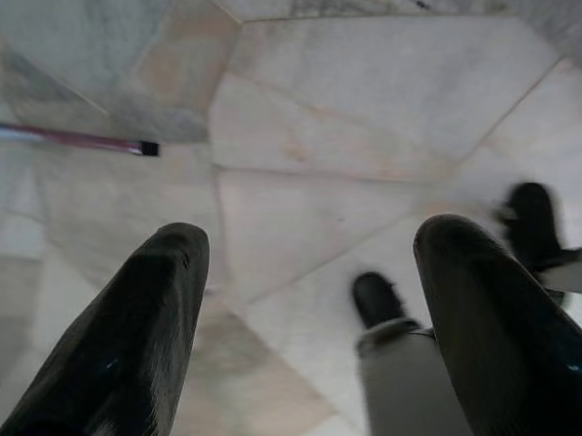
spatial distance pixel (349, 263) to pixel (554, 316) (cm):
57.9
camera distance difference pixel (349, 263) vs pixel (554, 316) (cm):
57.4
pixel (350, 51) depth (from camera) (cm):
62.1
